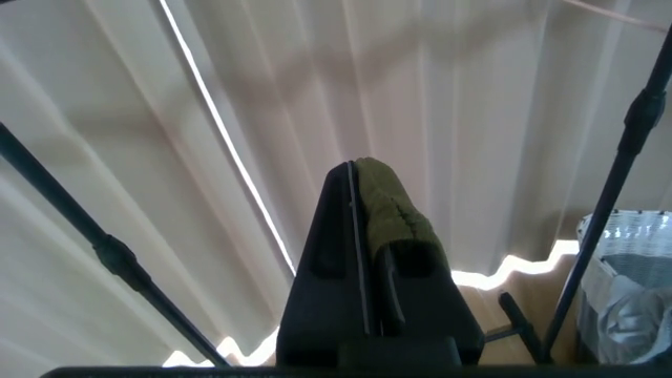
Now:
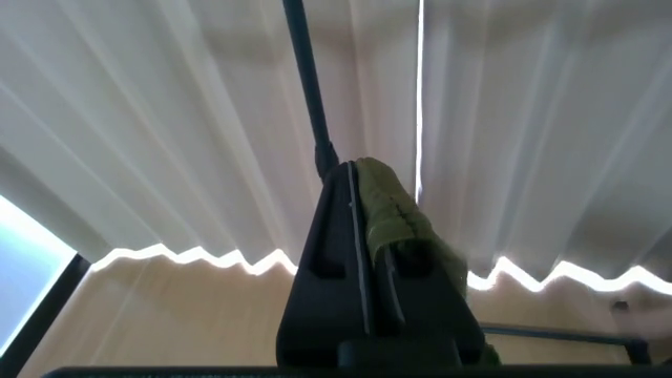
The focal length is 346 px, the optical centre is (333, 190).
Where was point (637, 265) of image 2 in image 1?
[507, 254]
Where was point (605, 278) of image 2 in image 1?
[487, 276]
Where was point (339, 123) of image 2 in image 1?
[178, 203]
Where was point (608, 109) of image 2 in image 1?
[408, 133]
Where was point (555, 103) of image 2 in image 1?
[366, 137]
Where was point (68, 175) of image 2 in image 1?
out of view
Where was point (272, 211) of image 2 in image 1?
[146, 311]
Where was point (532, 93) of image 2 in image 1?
[339, 134]
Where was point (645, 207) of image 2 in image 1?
[482, 205]
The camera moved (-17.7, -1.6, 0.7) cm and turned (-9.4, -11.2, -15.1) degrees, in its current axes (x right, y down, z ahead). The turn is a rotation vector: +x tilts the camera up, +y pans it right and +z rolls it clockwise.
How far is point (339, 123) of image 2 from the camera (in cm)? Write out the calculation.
In image 1: (178, 203)
Lens distortion: small
With the camera's turn undone = (178, 203) rotated by (9.4, 11.2, 15.1) degrees = (260, 117)
Disparity in x = 260 - 339 = -79 px
Pixels from centre = 260 - 333 = -73 px
Depth = (focal length * move right - pixels from centre * move ahead) / disparity = (346 * (-17.7) - (-73) * 0.7) / (-79) = (-6124.2 - (-51.1)) / (-79) = -6073.1 / (-79) = 76.9 cm
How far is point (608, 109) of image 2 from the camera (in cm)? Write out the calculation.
In image 1: (408, 133)
Lens distortion: small
With the camera's turn undone = (408, 133) rotated by (9.4, 11.2, 15.1) degrees = (509, 101)
Disparity in x = 509 - 608 = -99 px
Pixels from centre = 509 - 333 = 176 px
Depth = (focal length * move right - pixels from centre * move ahead) / disparity = (346 * (-17.7) - 176 * 0.7) / (-99) = (-6124.2 - 123.2) / (-99) = -6247.4 / (-99) = 63.1 cm
